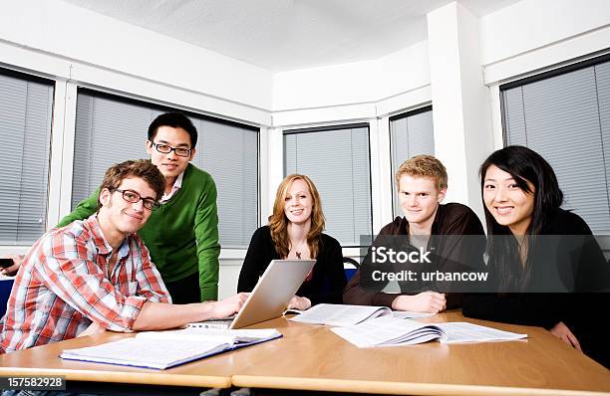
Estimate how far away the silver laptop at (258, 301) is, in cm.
136.2
